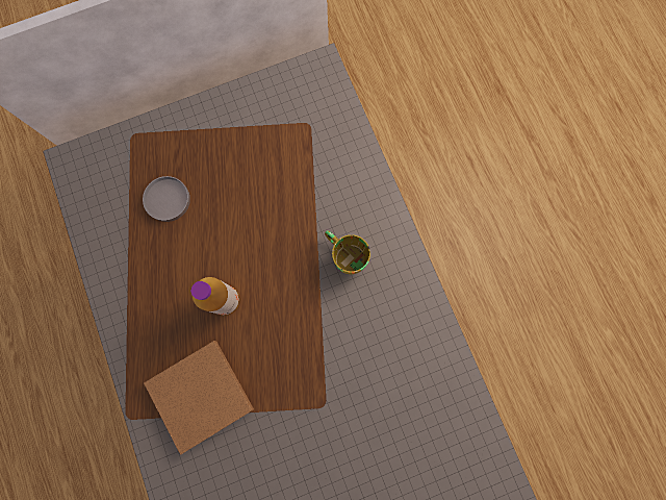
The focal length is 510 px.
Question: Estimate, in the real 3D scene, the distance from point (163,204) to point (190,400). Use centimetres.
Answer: 40

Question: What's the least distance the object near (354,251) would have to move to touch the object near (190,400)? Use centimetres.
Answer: 28

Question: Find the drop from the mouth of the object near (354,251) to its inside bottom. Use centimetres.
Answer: 7

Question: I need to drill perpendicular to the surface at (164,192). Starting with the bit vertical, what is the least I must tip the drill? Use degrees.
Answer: 0

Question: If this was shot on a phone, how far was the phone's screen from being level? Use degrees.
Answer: 11

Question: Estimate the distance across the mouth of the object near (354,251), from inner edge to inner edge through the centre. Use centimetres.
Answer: 7

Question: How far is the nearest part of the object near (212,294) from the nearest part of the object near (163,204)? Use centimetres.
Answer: 17

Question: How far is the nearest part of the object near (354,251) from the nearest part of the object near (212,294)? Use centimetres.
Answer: 20

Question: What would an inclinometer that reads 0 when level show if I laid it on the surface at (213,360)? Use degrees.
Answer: 0

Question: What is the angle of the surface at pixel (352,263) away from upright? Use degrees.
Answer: 90

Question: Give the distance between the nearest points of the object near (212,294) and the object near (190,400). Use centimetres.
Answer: 5

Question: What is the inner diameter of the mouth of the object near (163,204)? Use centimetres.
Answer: 9

